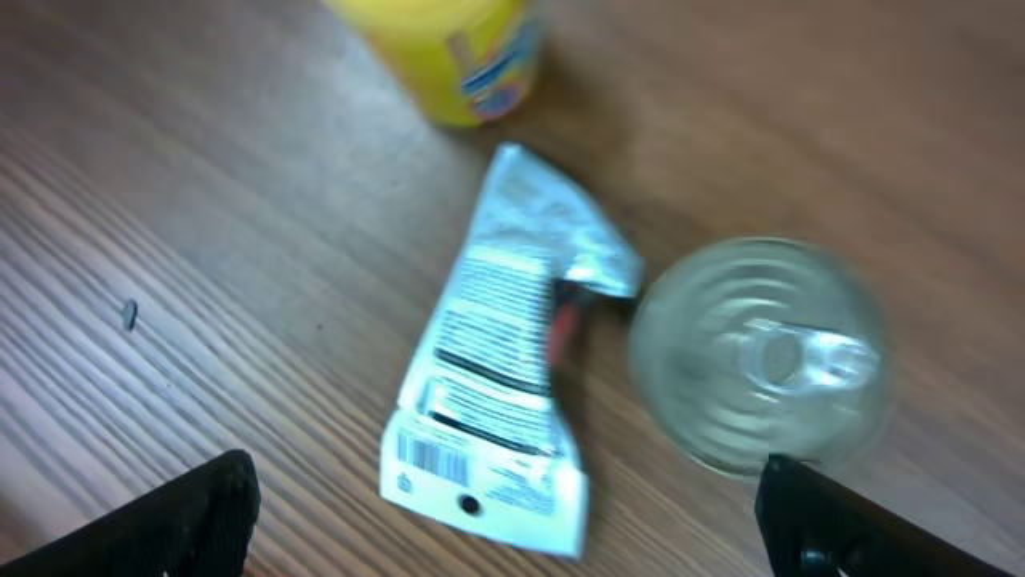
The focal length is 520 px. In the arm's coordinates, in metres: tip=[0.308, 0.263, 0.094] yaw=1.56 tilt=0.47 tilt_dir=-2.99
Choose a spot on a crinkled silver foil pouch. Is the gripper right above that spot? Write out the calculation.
Crinkled silver foil pouch: at (498, 385)
Where the gripper would land: (528, 401)
Gap right in the image ≈ -0.010 m
Gap up in the image ≈ 0.006 m
Image right, in the arm's axes = (cos(yaw), sin(yaw)) = (cos(1.56), sin(1.56)) = (0.011, 1.000)
Image up, in the arm's axes = (-sin(yaw), cos(yaw)) = (-1.000, 0.011)
Move = gap right × image right + gap up × image up = -0.010 × (0.011, 1.000) + 0.006 × (-1.000, 0.011) = (-0.006, -0.010) m
Goal = tip + move = (0.308, 0.263) + (-0.006, -0.010) = (0.302, 0.253) m
Length of the move = √((-0.006)² + (-0.010)²) = 0.012 m
Lined up (within 0.02 m)? 0.012 < 0.02, so yes
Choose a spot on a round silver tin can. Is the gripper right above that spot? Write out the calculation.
Round silver tin can: at (755, 356)
Where the gripper would land: (528, 401)
Gap right in the image ≈ 0.071 m
Gap up in the image ≈ 0.017 m
Image right, in the arm's axes = (cos(yaw), sin(yaw)) = (cos(1.56), sin(1.56)) = (0.011, 1.000)
Image up, in the arm's axes = (-sin(yaw), cos(yaw)) = (-1.000, 0.011)
Move = gap right × image right + gap up × image up = 0.071 × (0.011, 1.000) + 0.017 × (-1.000, 0.011) = (-0.016, 0.071) m
Goal = tip + move = (0.308, 0.263) + (-0.016, 0.071) = (0.292, 0.334) m
Length of the move = √((-0.016)² + 0.071²) = 0.073 m
Lined up (within 0.02 m)? 0.073 ≥ 0.02, so no
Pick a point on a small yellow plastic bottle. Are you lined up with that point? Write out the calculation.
Small yellow plastic bottle: at (457, 58)
Where the gripper would land: (528, 401)
Gap right in the image ≈ -0.019 m
Gap up in the image ≈ 0.102 m
Image right, in the arm's axes = (cos(yaw), sin(yaw)) = (cos(1.56), sin(1.56)) = (0.011, 1.000)
Image up, in the arm's axes = (-sin(yaw), cos(yaw)) = (-1.000, 0.011)
Move = gap right × image right + gap up × image up = -0.019 × (0.011, 1.000) + 0.102 × (-1.000, 0.011) = (-0.102, -0.018) m
Goal = tip + move = (0.308, 0.263) + (-0.102, -0.018) = (0.206, 0.245) m
Length of the move = √((-0.102)² + (-0.018)²) = 0.104 m
Lined up (within 0.02 m)? 0.104 ≥ 0.02, so no
